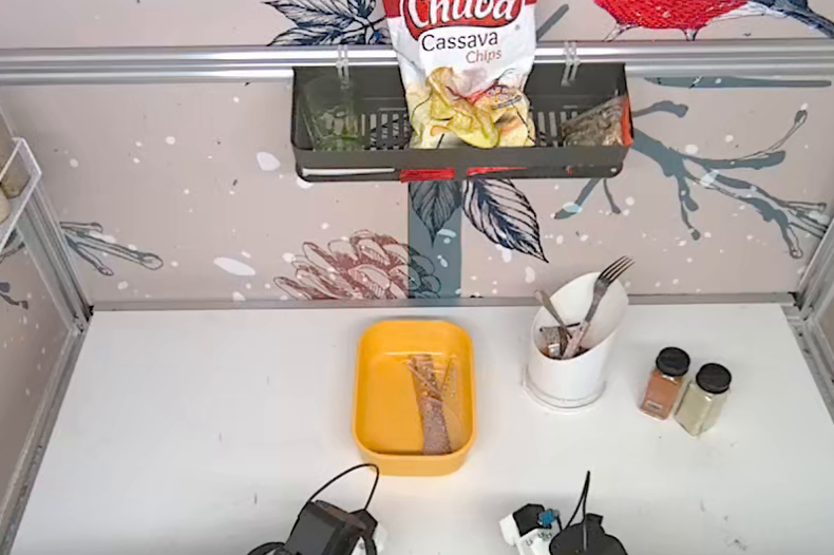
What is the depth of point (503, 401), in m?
1.097
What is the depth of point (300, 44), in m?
0.972
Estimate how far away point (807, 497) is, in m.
0.998
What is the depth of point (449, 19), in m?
0.819
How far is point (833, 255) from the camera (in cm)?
119.0
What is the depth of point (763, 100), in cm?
105.1
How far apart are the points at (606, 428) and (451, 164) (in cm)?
42.7
